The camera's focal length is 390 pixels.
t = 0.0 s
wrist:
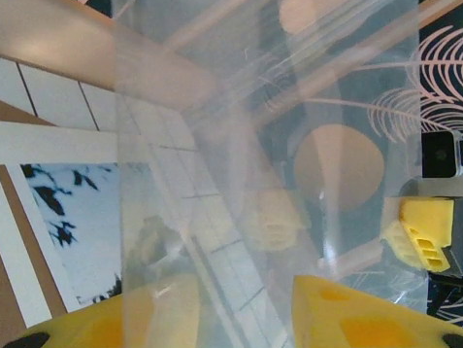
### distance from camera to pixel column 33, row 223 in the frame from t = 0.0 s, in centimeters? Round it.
37 cm

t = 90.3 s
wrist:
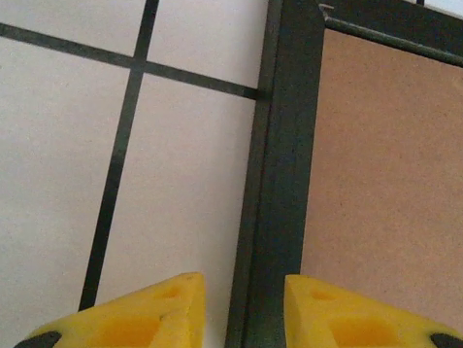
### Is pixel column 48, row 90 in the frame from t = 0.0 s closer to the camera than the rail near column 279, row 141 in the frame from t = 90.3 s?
no

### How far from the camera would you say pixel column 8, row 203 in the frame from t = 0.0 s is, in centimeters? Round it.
36 cm

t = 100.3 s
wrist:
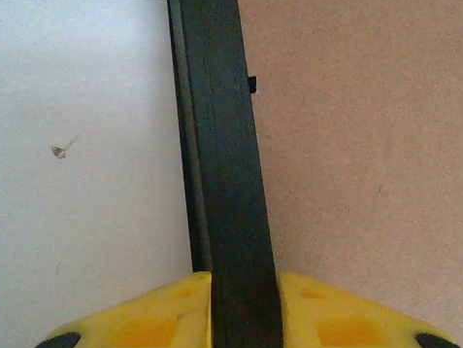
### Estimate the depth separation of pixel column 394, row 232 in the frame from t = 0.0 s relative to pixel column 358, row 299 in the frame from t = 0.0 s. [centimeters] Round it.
19 cm

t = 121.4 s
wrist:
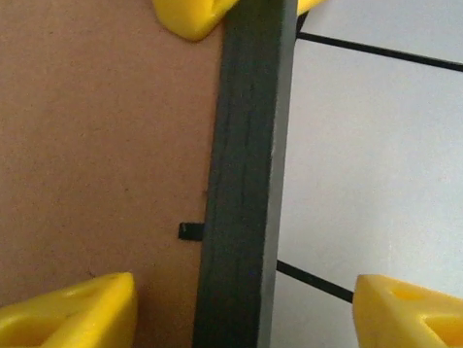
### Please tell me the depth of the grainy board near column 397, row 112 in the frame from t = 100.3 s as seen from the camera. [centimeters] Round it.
12 cm

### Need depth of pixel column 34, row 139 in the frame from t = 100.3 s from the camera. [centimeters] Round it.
9 cm

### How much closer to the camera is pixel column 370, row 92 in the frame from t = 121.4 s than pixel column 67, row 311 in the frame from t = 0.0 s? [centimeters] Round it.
20 cm

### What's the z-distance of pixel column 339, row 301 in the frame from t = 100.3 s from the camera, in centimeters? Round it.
8 cm

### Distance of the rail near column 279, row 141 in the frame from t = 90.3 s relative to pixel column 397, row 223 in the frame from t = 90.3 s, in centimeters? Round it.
6 cm

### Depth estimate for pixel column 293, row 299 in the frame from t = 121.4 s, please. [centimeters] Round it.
14 cm

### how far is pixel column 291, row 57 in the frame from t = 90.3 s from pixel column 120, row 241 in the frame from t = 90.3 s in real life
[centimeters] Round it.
8 cm

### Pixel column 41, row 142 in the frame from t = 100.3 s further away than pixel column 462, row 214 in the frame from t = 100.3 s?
no

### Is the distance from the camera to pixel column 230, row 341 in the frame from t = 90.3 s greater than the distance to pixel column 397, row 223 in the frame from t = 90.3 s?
no

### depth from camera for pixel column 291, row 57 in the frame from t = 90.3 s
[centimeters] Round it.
12 cm

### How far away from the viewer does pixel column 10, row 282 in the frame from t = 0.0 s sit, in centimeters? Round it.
32 cm

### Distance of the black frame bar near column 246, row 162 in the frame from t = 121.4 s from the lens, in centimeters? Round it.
9 cm

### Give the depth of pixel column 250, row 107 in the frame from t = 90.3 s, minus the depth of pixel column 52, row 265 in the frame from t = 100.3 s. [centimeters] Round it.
3 cm

